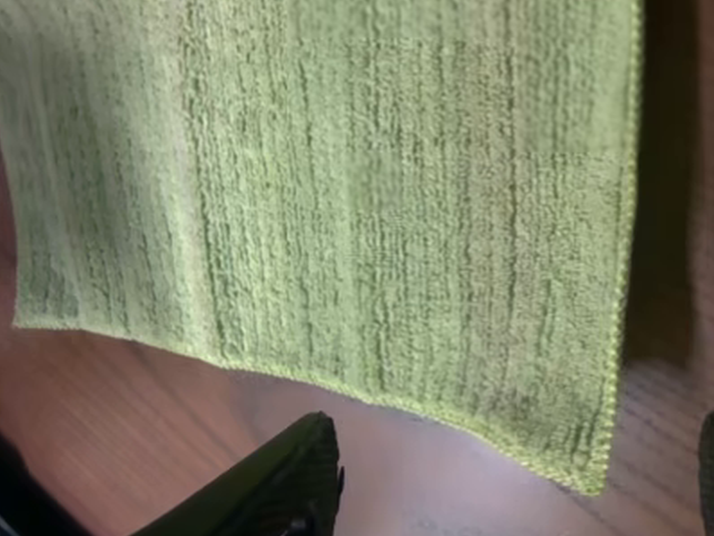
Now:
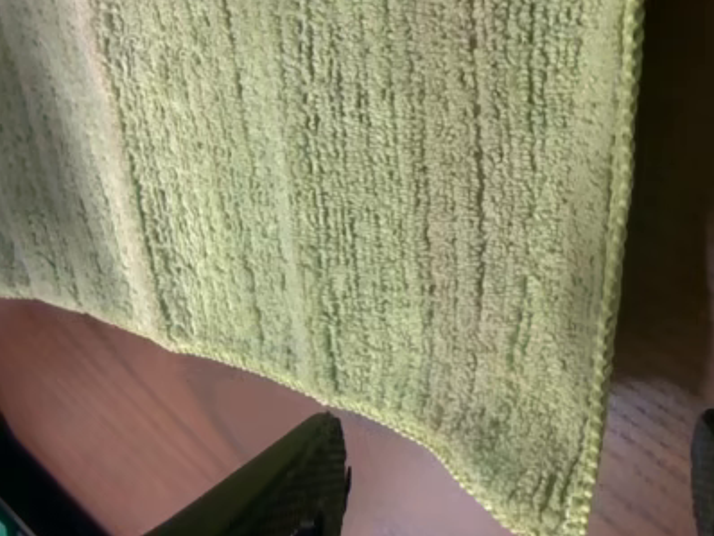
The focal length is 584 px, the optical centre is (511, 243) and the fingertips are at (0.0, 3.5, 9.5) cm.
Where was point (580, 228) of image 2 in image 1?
[595, 238]
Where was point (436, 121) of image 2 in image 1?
[479, 161]
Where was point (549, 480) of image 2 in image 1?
[577, 430]
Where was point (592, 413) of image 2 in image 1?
[610, 373]
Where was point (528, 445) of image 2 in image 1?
[556, 410]
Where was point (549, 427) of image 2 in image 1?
[573, 394]
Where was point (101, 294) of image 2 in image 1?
[153, 320]
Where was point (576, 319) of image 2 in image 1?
[593, 307]
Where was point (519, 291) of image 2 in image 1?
[544, 291]
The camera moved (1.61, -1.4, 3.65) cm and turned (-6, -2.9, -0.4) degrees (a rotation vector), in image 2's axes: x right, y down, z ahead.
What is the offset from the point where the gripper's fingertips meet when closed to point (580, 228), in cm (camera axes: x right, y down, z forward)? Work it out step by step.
Match in image 1: (595, 238)
Lens distortion: small
Without the rotation = (595, 238) rotated by (6, 2.9, 0.4) degrees = (626, 177)
Shift in y = 177 - 228 = -51 px
Pixels from centre = 177 - 243 = -66 px
Depth = (focal length * move down - pixels from centre * move ahead) / shift = (584 * (-1.4) - (-66) * 3.65) / (-51) = (-817.6 - (-240.9)) / (-51) = -576.7 / (-51) = 11.3 cm
Right of the camera = (x - centre x) * depth / focal length = (580 - 511) * 11.3 / 584 = 1.3 cm
Down from the camera = (y - centre y) * depth / focal length = (228 - 243) * 11.3 / 584 = -0.3 cm
Offset = (right, down, depth) - fingertips = (1.3, -0.3, 11.3) - (0.0, 3.5, 9.5) = (1.3, -3.8, 1.8) cm
Would closing now pinch that exact spot? no
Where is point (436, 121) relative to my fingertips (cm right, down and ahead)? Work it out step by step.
Match in image 1: (479, 161)
Lens distortion: small
Without the rotation = (479, 161) rotated by (6, 2.9, 0.4) degrees = (509, 98)
Shift in x = 509 - 436 = 73 px
Pixels from centre = 509 - 511 = -2 px
Depth = (focal length * move right - pixels from centre * move ahead) / shift = (584 * 1.61 - (-2) * 3.65) / 73 = (940.24 - (-7.3)) / 73 = 947.54 / 73 = 13.0 cm
Right of the camera = (x - centre x) * depth / focal length = (436 - 511) * 13.0 / 584 = -1.7 cm
Down from the camera = (y - centre y) * depth / focal length = (121 - 243) * 13.0 / 584 = -2.7 cm
Offset = (right, down, depth) - fingertips = (-1.7, -2.7, 13.0) - (0.0, 3.5, 9.5) = (-1.7, -6.2, 3.5) cm
Would closing now pinch that exact spot? no
